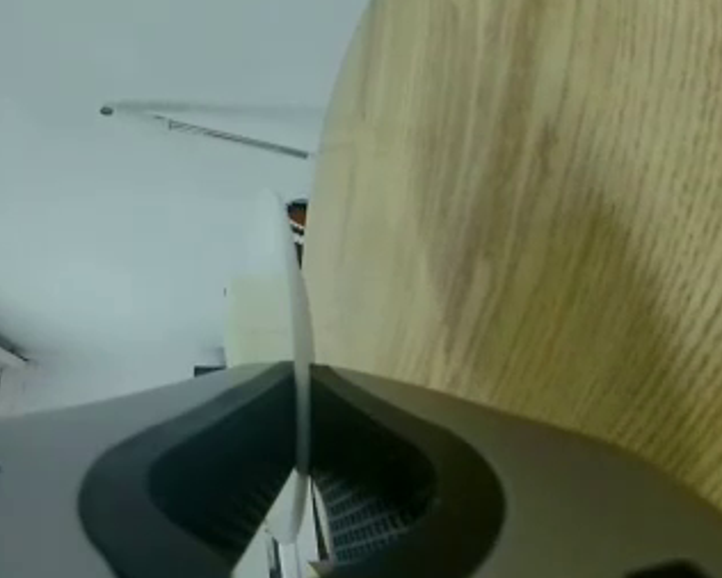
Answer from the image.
> How far away does the point at (343,7) sit from the point where this was shot (cm)? Roughly is fine. Digits only.
50
> In three-dimensional space, how far apart are the point at (405,247) and the point at (421,209) (cm)? Roughly is fine. Digits only.
3
> What's the spatial distance between the point at (140,39) and the point at (343,7) (cm)? Roughly is fine. Digits only.
41
> I want to know how far the point at (421,209) is from the camera. (Unit: cm) Roughly is fine. Digits only.
20
